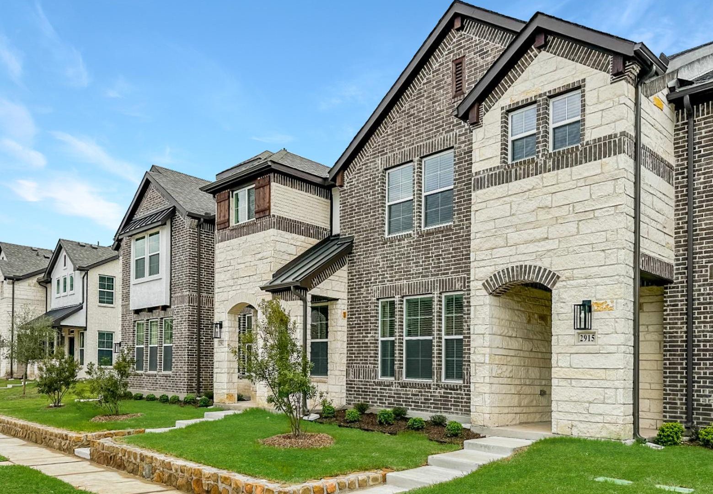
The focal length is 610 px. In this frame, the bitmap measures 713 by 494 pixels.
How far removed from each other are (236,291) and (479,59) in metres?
9.41

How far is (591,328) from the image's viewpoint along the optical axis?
10.4m

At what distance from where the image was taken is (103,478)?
1088 cm

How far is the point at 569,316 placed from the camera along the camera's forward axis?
1081cm

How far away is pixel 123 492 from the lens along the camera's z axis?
968cm

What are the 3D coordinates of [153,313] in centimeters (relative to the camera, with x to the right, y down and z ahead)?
(-766, 249, 2298)

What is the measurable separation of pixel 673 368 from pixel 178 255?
54.2 ft

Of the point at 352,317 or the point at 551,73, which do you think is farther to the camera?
the point at 352,317

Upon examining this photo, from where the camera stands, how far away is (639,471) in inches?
326

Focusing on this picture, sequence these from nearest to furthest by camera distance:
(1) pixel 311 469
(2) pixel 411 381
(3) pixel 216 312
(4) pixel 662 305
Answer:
(1) pixel 311 469, (4) pixel 662 305, (2) pixel 411 381, (3) pixel 216 312

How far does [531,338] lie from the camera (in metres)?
13.1

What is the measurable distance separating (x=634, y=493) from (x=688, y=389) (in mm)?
4354

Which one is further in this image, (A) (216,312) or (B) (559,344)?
(A) (216,312)

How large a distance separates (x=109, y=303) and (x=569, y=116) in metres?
28.5

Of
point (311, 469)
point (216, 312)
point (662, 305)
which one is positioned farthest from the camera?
point (216, 312)

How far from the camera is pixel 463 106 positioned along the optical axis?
13008 millimetres

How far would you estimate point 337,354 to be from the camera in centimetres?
1603

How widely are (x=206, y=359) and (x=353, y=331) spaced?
26.2 feet

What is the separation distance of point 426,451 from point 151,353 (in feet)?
49.4

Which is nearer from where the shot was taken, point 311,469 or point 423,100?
point 311,469

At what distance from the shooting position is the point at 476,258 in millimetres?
12516

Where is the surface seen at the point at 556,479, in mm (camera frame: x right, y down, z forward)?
(2656, 3077, 8078)

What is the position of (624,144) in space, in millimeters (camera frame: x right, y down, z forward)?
(4583, -1751, 10438)
